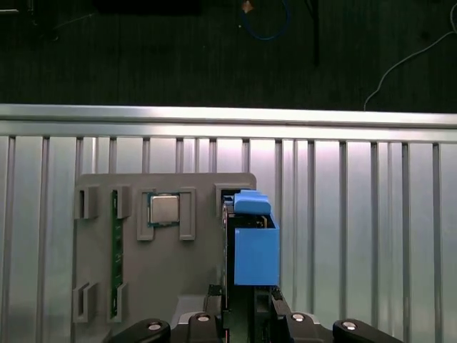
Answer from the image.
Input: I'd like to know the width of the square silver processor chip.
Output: 1.2 in.
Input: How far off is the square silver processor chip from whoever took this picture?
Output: 12.5 in.
